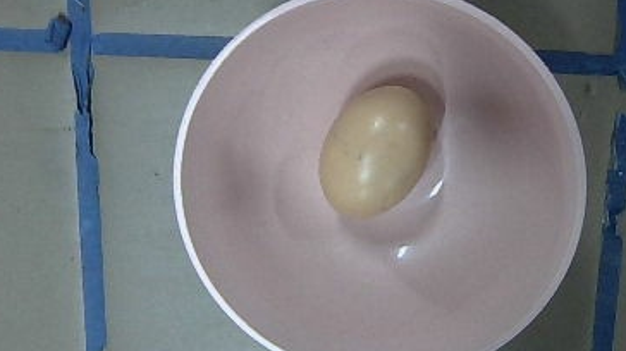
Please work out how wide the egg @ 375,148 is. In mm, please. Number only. 41
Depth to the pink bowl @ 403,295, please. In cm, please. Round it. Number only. 33
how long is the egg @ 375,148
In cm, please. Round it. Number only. 6
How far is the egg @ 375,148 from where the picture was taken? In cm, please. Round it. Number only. 32
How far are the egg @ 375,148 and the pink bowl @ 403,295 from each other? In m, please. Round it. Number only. 0.06
